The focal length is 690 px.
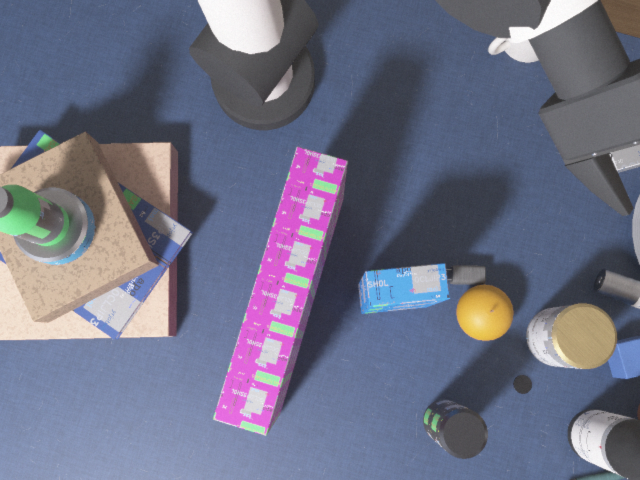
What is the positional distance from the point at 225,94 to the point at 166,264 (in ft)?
0.780

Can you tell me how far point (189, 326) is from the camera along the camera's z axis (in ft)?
2.950

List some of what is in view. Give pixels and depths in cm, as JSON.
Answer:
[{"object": "can", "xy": [455, 428], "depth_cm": 74.7}, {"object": "box", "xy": [283, 293], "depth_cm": 70.2}]

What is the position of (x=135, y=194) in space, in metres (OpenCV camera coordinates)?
(-0.229, -0.057, 0.862)

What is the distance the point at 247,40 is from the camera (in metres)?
0.733

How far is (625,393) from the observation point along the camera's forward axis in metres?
0.882

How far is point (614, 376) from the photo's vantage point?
87.8cm

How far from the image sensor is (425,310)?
2.951ft

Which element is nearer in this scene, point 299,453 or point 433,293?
point 433,293

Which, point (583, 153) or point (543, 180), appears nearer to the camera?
point (583, 153)

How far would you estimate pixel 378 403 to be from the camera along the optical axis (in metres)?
0.883

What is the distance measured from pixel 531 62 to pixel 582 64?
46.6cm

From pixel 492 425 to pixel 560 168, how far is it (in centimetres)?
34.9

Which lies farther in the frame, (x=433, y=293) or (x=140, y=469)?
(x=140, y=469)

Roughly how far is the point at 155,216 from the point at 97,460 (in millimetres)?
318

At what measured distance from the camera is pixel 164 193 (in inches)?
34.53

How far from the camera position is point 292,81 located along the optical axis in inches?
35.85

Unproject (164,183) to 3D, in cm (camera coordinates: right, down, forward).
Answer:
(-19.7, -7.2, 87.9)
